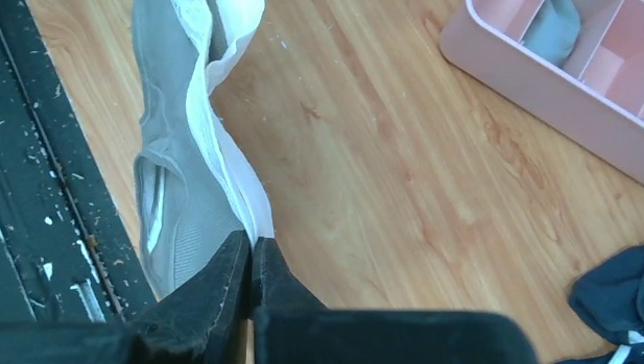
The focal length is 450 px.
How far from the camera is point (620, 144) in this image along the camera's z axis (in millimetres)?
433

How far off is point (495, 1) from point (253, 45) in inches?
10.06

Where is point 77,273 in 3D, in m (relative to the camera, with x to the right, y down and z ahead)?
(-0.218, 0.082, 0.376)

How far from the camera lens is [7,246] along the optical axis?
14.46 inches

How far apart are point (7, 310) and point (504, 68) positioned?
1.606 ft

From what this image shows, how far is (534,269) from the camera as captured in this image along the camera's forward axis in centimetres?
44.6

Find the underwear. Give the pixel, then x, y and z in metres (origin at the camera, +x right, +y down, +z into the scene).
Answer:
(182,194), at (-0.060, 0.005, 0.185)

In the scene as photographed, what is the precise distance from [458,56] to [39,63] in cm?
40.4

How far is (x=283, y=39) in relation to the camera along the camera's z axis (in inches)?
17.58

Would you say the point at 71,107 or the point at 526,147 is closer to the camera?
the point at 71,107

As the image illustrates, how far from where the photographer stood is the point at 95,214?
389 millimetres

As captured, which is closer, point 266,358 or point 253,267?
point 266,358

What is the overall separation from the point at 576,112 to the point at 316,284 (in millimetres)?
277

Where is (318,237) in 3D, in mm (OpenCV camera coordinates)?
(-4, 51, 418)

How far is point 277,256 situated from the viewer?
0.391 feet

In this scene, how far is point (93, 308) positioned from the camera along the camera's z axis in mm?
374

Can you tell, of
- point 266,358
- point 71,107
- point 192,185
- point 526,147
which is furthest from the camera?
point 526,147

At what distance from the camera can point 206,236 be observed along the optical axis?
18.3cm
